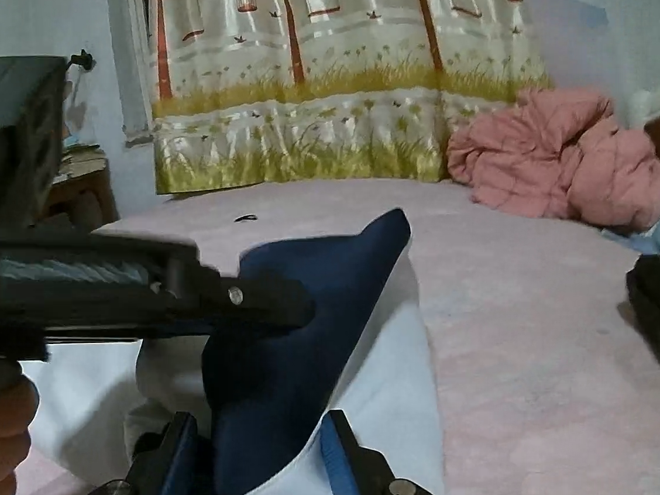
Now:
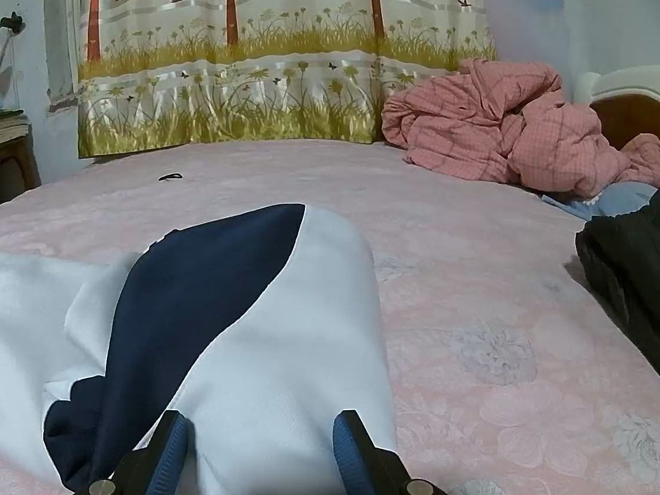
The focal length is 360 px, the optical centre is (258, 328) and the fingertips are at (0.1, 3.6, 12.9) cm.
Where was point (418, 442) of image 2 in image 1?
[449, 480]
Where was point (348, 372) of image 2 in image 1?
[393, 409]
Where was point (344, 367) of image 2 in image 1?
[389, 404]
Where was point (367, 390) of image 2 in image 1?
[412, 429]
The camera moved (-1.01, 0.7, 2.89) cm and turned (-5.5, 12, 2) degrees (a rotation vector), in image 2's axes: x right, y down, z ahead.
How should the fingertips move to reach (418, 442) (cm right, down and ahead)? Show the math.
In image 1: (449, 480)
Lens distortion: too large to triangulate
Estimated depth ≈ 16.1 cm
Right of the camera ≈ 8.0 cm
Down from the camera ≈ 5.7 cm
From the fingertips = (right, down, depth) - fingertips = (8.0, 5.7, 16.1) - (0.1, 3.6, 12.9) = (7.9, 2.1, 3.2) cm
Would closing now pinch that exact spot? no
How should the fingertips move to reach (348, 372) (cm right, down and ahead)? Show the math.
In image 1: (393, 409)
Lens distortion: too large to triangulate
Estimated depth ≈ 13.7 cm
Right of the camera = (x - centre x) × depth / focal length = (348 - 258) × 13.7 / 360 = 3.4 cm
Down from the camera = (y - centre y) × depth / focal length = (372 - 328) × 13.7 / 360 = 1.7 cm
From the fingertips = (right, down, depth) - fingertips = (3.4, 1.7, 13.7) - (0.1, 3.6, 12.9) = (3.3, -1.9, 0.8) cm
Would closing now pinch that exact spot? maybe
